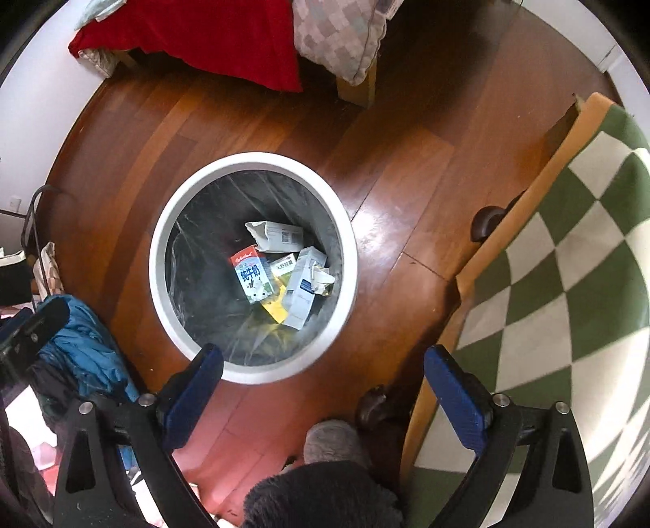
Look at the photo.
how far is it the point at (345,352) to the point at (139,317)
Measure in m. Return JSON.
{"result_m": 0.552}
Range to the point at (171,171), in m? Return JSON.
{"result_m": 0.550}
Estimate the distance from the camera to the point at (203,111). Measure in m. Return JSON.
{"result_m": 0.551}
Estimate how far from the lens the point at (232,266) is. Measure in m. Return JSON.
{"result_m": 0.384}
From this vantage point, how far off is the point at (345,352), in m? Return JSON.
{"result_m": 0.479}
